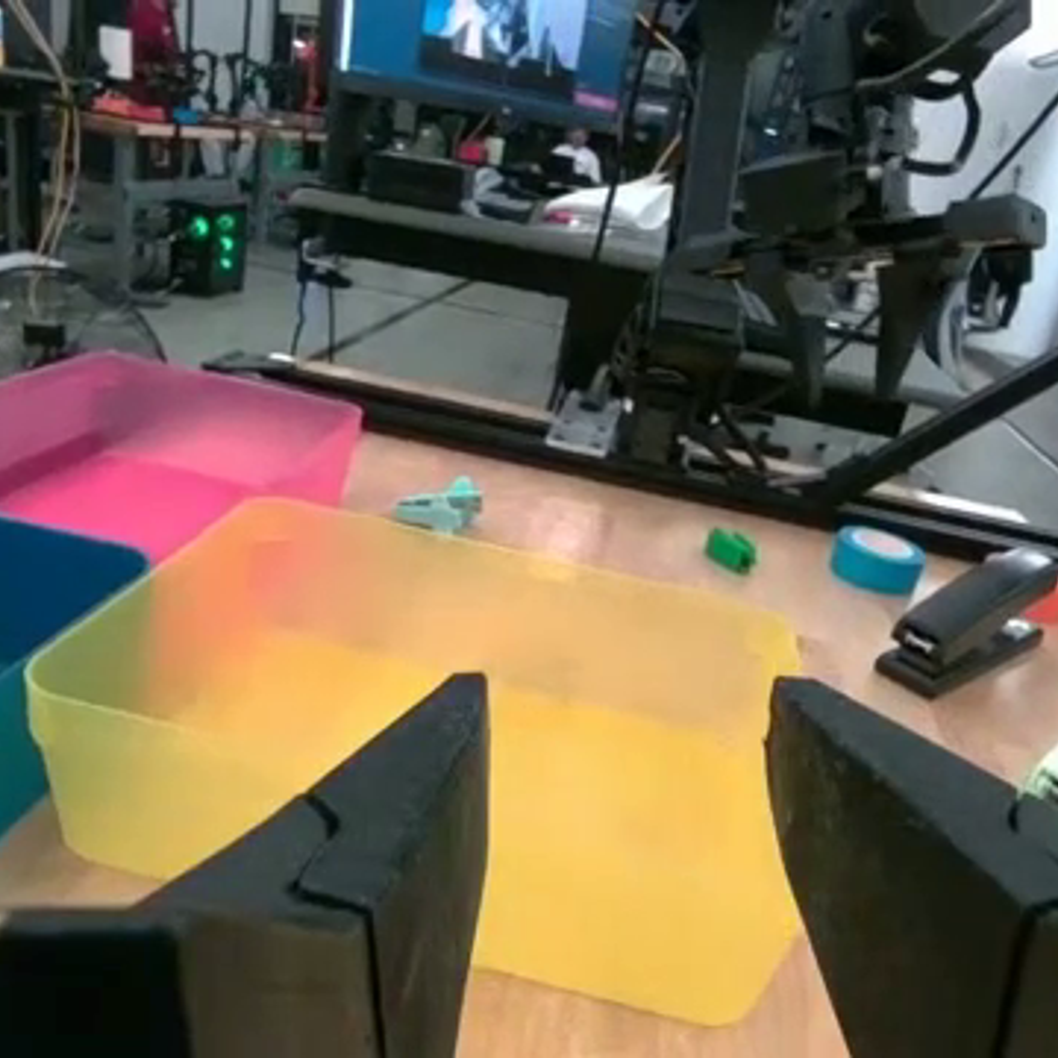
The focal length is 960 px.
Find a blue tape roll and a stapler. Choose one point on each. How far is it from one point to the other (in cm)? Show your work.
Blue tape roll: pixel (874, 556), depth ≈ 64.8 cm
Stapler: pixel (959, 633), depth ≈ 51.5 cm
Difference across the image ≈ 3.9 cm
Depth difference = 64.8 - 51.5 = 13.3 cm
Total distance = sqrt(difference across the image^2 + depth difference^2) = sqrt(3.9^2 + 13.3^2) = 13.9 cm
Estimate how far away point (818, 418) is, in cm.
103.6
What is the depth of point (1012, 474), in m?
3.301
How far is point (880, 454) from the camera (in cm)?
73.2
